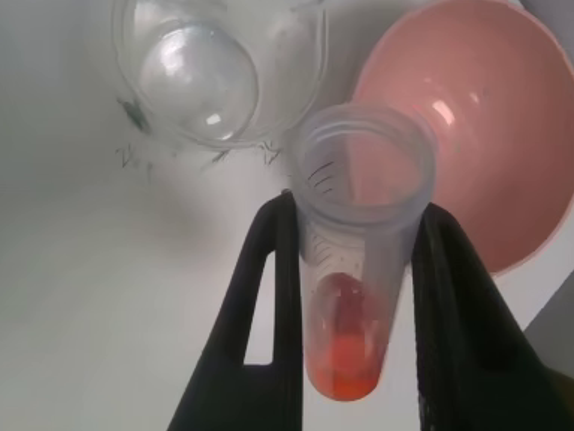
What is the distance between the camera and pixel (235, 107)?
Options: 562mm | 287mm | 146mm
287mm

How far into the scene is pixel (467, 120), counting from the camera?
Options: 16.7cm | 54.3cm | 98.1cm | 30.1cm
30.1cm

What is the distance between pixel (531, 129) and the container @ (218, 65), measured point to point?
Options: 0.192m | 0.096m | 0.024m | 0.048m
0.192m

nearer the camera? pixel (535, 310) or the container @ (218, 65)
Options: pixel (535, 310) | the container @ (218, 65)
the container @ (218, 65)

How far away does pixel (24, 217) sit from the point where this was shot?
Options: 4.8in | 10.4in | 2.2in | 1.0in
10.4in

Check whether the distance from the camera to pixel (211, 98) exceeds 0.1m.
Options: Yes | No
Yes

